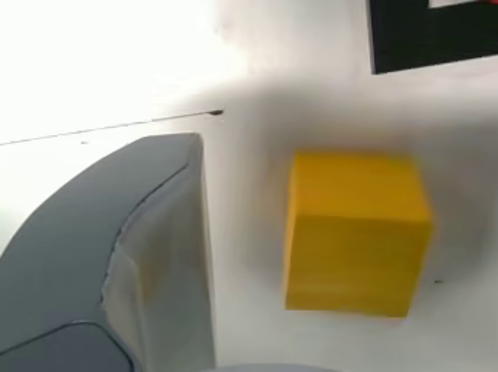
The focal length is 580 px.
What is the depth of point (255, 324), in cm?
25.3
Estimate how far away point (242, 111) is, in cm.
19.7
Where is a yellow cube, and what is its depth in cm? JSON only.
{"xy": [361, 225], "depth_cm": 17.0}
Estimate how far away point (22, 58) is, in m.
0.197
